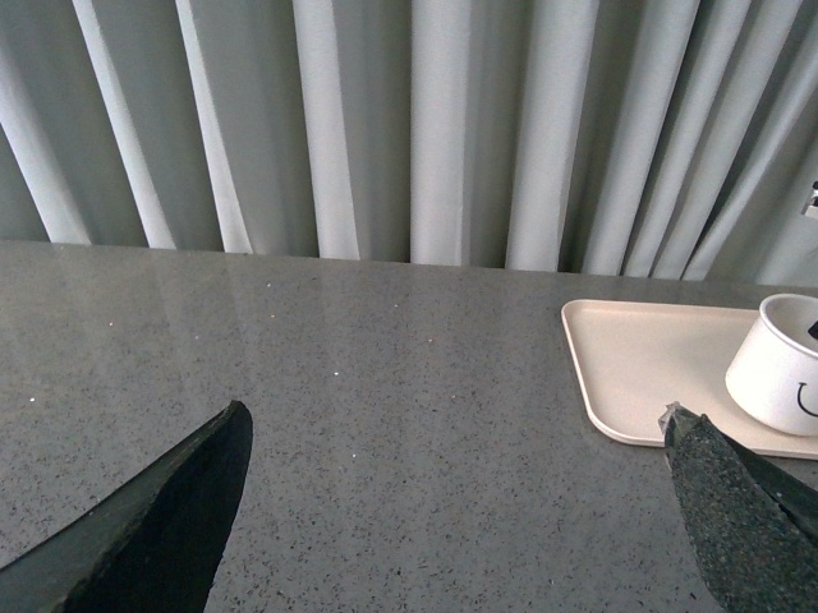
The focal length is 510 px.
gap between jaw tips and the mug in inches? No need to be exact.
~16in

